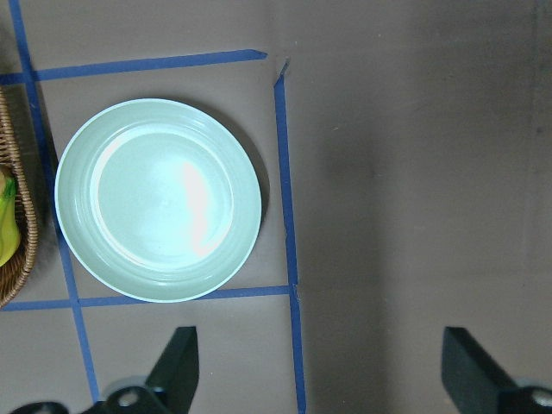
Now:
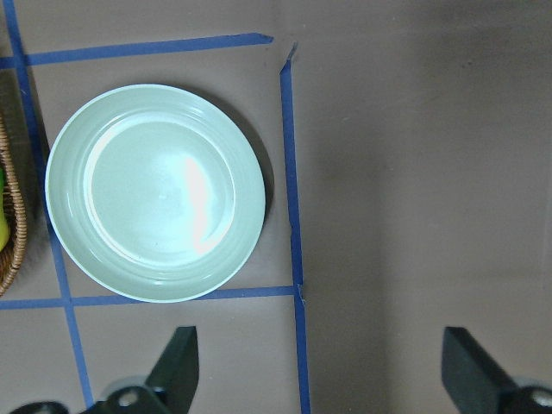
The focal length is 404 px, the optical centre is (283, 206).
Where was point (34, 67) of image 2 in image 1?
[42, 82]
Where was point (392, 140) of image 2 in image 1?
[379, 148]
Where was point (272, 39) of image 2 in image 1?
[266, 55]
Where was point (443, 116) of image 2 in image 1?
[427, 126]
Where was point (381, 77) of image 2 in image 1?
[369, 89]
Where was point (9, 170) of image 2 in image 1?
[20, 180]
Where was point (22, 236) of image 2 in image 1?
[33, 242]
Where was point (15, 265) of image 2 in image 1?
[26, 268]
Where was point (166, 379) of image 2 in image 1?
on the gripper
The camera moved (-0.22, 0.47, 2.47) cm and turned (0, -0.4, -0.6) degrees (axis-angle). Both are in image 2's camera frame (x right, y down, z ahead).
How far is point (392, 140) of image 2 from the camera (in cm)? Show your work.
Same point in image 1: (379, 148)
Lens distortion: small
With the camera's turn undone = (379, 148) rotated by (0, 0.4, 0.6) degrees = (383, 149)
Shift in x = 383 - 392 = -9 px, too small to triangulate
Estimated depth ≈ 36.9 cm
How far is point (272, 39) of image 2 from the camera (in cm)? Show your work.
Same point in image 1: (266, 55)
Lens distortion: small
With the camera's turn undone = (266, 55) rotated by (0, 0.4, 0.6) degrees = (270, 55)
Shift in y = 55 - 39 = 16 px
Pixels from centre = 55 - 206 = -151 px
Depth = (focal length × move down - pixels from centre × move ahead) / shift = (404 × 0.47 - (-151) × 2.47) / 16 = (189.88 - (-372.97)) / 16 = 562.85 / 16 = 35.2 cm
